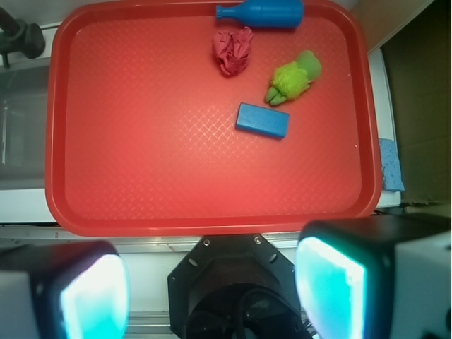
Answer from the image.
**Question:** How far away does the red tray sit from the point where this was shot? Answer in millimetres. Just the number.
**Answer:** 285

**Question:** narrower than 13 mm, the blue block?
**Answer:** no

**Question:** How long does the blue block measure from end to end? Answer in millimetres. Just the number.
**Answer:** 62

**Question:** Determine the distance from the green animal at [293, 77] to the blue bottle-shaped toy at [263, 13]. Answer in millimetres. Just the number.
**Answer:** 92

